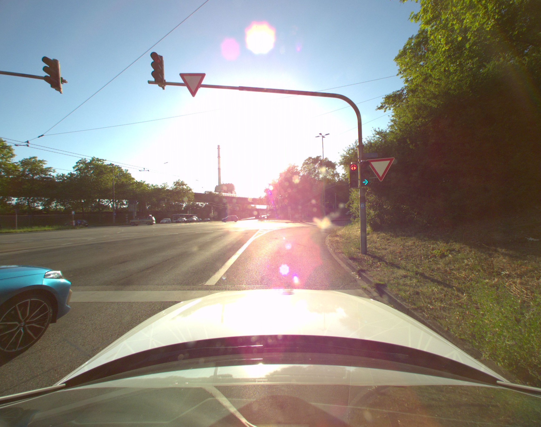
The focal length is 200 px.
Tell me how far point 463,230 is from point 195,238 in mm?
13282

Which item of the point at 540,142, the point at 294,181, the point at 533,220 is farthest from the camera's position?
the point at 294,181

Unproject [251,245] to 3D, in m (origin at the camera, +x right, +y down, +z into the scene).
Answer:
(-1.13, 1.59, 9.99)

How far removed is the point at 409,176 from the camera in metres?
8.01

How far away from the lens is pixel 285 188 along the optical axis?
75.9 metres

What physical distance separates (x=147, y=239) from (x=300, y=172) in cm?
6965

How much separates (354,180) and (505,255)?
153 inches

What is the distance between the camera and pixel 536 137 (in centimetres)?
614

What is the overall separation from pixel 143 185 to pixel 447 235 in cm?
7534

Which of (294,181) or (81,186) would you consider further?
(294,181)

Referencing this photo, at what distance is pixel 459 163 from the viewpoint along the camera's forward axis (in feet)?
21.5

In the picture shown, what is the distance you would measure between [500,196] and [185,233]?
1823cm

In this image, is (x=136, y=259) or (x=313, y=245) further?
(x=313, y=245)

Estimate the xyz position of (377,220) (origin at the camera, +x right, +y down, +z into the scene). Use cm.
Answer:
(564, 42, 1111)

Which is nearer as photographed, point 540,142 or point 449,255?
point 449,255

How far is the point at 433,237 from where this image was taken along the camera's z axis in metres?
6.54

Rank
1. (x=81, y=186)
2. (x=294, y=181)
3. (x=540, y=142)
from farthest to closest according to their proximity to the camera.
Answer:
(x=294, y=181) → (x=81, y=186) → (x=540, y=142)

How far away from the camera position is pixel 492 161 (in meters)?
6.40

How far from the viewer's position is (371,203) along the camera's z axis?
1054cm

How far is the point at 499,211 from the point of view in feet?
19.8

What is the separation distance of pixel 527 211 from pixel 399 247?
3.27 m

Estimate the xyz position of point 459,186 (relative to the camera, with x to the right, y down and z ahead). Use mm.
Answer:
(5988, -833, 6546)

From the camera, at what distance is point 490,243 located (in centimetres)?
480
